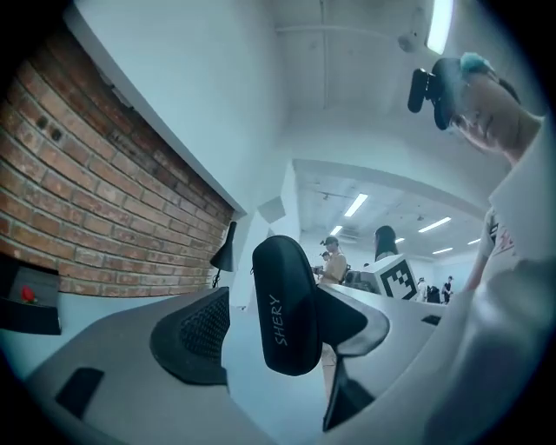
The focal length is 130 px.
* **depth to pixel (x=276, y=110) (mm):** 1169
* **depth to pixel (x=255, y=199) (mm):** 1072
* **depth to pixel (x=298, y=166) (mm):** 1404
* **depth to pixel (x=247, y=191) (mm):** 976
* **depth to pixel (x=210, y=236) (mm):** 840
